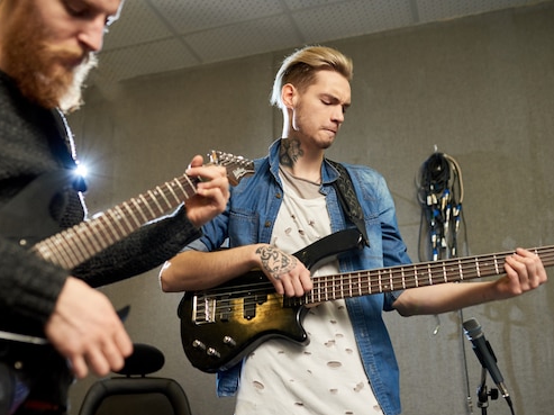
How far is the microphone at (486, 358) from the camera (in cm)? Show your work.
Edges: (467, 320), (508, 397)
Actual size parallel to the image plane ≈ 34.1 cm
Size in the image = √((508 − 467)² + (397 − 320)²) = 87 px
Focal length ≈ 550 px
Depth = focal length × actual size ÷ size in the image = 550 × 34.1 ÷ 87 = 215.6 cm
